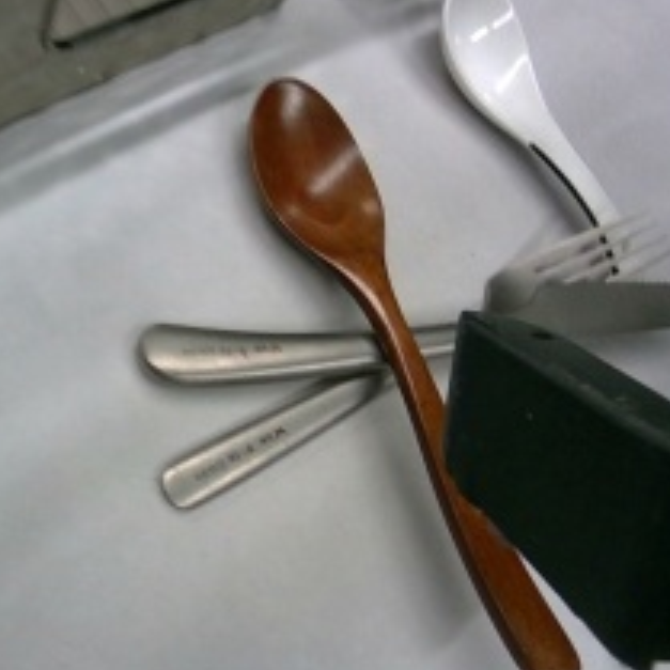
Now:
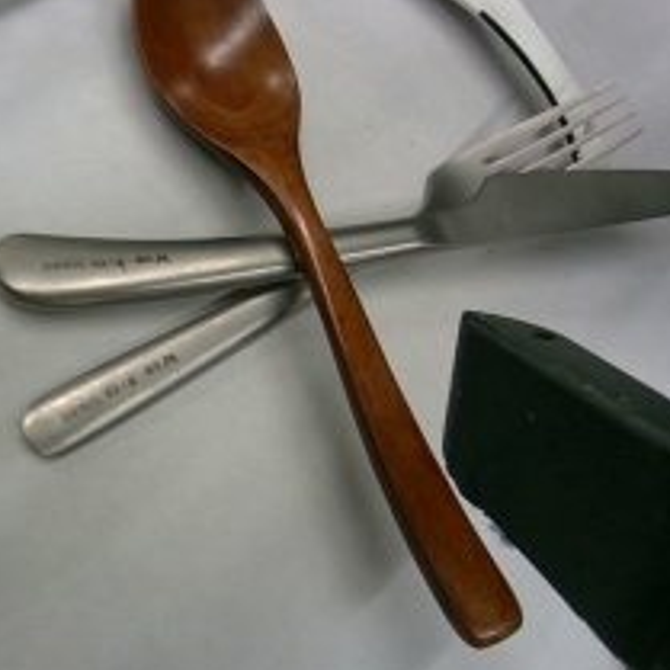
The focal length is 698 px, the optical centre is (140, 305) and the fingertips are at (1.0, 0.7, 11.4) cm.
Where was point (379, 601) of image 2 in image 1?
[454, 647]
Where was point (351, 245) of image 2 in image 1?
[426, 341]
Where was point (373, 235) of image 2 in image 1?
[446, 333]
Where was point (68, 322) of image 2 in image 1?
[199, 398]
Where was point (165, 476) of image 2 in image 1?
[274, 528]
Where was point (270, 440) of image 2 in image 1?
[360, 503]
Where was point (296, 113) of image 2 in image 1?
[381, 229]
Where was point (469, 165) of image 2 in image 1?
[522, 273]
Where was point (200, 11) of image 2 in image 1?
[301, 142]
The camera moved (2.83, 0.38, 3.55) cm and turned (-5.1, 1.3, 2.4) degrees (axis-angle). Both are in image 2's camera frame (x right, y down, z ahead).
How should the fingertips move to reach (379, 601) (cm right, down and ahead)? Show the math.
In image 1: (454, 647)
Lens distortion: small
Corrected for the turn = (454, 647) rotated by (5.1, -1.3, -2.4) degrees = (436, 558)
Disparity in x = 436 - 379 = 57 px
Pixels from centre = 436 - 140 = 296 px
Depth = (focal length · move right - pixels from centre · move ahead) / disparity = (698 · 2.83 - 296 · 3.55) / 57 = (1975.34 - 1050.8) / 57 = 924.54 / 57 = 16.2 cm
Right of the camera = (x - centre x) · depth / focal length = (379 - 140) · 16.2 / 698 = 5.5 cm
Down from the camera = (y - centre y) · depth / focal length = (601 - 305) · 16.2 / 698 = 6.9 cm
Offset = (right, down, depth) - fingertips = (5.5, 6.9, 16.2) - (1.0, 0.7, 11.4) = (4.5, 6.2, 4.8) cm
Between the fingers? no
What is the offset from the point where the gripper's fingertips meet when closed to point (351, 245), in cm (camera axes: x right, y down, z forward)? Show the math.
In image 1: (426, 341)
Lens distortion: small
Corrected for the turn = (426, 341) rotated by (5.1, -1.3, -2.4) degrees = (408, 267)
Disparity in x = 408 - 351 = 57 px
Pixels from centre = 408 - 140 = 268 px
Depth = (focal length · move right - pixels from centre · move ahead) / disparity = (698 · 2.83 - 268 · 3.55) / 57 = (1975.34 - 951.4) / 57 = 1023.94 / 57 = 18.0 cm
Right of the camera = (x - centre x) · depth / focal length = (351 - 140) · 18.0 / 698 = 5.4 cm
Down from the camera = (y - centre y) · depth / focal length = (245 - 305) · 18.0 / 698 = -1.5 cm
Offset = (right, down, depth) - fingertips = (5.4, -1.5, 18.0) - (1.0, 0.7, 11.4) = (4.4, -2.2, 6.6) cm
Between the fingers? no
